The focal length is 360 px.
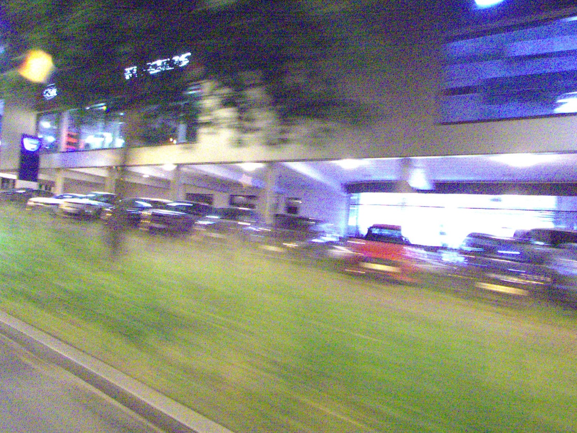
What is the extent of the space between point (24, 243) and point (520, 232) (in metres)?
13.8

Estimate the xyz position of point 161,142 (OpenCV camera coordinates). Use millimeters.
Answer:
(-3072, -1717, 8691)

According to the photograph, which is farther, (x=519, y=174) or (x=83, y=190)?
(x=83, y=190)

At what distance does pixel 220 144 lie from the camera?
17137mm

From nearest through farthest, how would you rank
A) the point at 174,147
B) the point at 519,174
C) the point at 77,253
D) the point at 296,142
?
the point at 77,253
the point at 296,142
the point at 519,174
the point at 174,147

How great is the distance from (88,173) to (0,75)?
23304mm

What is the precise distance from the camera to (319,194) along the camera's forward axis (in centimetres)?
2930

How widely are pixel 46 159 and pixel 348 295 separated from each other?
26.7 meters

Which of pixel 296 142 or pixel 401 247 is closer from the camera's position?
pixel 296 142

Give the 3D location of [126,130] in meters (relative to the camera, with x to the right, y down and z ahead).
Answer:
(-2.40, -1.22, 5.33)

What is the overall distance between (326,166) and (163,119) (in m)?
11.8

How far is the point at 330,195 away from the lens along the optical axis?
94.8 ft

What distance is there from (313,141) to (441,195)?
1803 centimetres

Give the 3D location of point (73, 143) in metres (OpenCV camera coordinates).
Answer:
(-14.24, -4.62, 23.86)

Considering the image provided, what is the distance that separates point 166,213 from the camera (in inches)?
511

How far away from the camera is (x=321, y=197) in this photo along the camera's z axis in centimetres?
2921

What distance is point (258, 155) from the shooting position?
52.2ft

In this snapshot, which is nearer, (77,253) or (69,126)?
(77,253)

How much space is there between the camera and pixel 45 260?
5653 millimetres

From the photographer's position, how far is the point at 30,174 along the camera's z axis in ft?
78.6

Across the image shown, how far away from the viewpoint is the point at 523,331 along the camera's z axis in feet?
18.9

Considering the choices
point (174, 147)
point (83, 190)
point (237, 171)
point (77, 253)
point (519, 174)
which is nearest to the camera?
point (77, 253)

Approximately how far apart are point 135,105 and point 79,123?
9.23 ft
